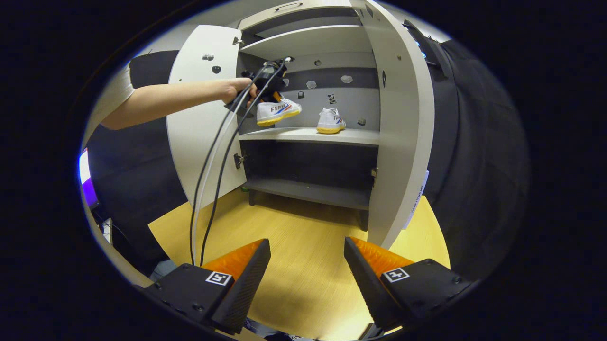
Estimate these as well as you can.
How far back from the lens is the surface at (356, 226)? 46.2 centimetres
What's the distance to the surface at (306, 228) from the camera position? 47.8 centimetres
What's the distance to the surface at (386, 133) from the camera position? 23.8 centimetres
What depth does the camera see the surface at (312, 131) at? 45.7 centimetres
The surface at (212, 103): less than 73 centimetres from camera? yep
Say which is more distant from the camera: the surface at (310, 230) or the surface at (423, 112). the surface at (310, 230)
